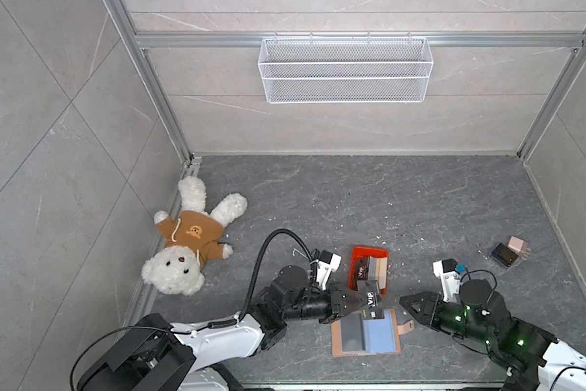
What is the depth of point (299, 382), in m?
0.796
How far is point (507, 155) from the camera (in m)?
1.264
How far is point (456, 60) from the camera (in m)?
0.998
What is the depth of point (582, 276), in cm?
99.9
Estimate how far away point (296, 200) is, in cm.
111.4
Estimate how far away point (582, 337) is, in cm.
85.2
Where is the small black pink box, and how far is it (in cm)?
(507, 254), 96.7 cm
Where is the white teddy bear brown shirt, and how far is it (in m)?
(194, 235), 0.932 m
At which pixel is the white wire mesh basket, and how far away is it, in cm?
(291, 74), 90.3 cm
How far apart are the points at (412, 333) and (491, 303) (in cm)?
31.1
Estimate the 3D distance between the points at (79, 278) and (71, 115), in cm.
34.9
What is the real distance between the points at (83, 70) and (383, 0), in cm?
71.0
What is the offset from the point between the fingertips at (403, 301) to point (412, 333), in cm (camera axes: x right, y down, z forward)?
3.3, 9.5, 5.9
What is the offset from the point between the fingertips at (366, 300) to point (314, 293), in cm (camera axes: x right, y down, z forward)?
-11.1, -3.0, -5.1
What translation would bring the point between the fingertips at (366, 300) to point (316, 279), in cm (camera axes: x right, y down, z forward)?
-10.9, -5.5, -3.6
